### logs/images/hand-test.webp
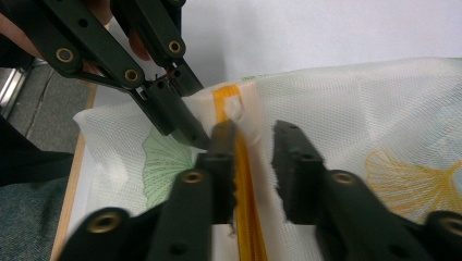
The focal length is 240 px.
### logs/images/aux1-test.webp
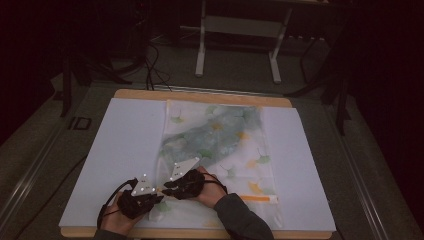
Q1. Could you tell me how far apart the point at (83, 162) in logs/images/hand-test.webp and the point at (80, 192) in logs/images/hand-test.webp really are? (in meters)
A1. Approximately 0.019 metres

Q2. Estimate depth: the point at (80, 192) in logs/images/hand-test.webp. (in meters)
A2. Approximately 0.132 metres

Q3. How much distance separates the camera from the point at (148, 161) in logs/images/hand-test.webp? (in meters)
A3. Approximately 0.125 metres

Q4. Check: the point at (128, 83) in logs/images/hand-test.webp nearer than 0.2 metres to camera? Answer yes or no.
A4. Yes

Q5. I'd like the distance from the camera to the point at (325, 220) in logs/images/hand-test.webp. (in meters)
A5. Approximately 0.063 metres

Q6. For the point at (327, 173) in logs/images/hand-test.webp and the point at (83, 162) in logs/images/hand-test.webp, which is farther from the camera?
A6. The point at (83, 162) in logs/images/hand-test.webp

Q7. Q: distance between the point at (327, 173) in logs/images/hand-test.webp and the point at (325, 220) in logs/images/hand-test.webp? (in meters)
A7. Approximately 0.013 metres

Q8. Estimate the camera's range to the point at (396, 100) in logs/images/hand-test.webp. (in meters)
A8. Approximately 0.141 metres

